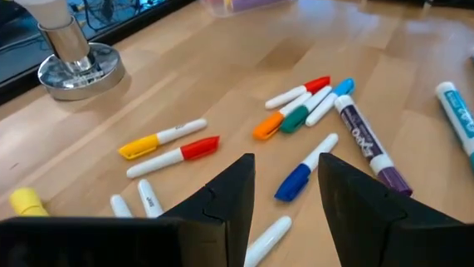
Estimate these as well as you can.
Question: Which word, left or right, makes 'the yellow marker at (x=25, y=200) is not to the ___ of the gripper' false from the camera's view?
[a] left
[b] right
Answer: [a] left

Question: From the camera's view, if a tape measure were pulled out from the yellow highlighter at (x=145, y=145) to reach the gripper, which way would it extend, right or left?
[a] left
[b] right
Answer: [b] right

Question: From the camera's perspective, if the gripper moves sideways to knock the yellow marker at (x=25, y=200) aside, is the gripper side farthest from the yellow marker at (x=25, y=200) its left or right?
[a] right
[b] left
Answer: [a] right

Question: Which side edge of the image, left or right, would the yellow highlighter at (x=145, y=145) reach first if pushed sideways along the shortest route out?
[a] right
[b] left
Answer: [b] left

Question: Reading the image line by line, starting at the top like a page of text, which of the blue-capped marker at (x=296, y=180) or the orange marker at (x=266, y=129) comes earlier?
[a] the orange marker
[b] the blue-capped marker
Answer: [a] the orange marker

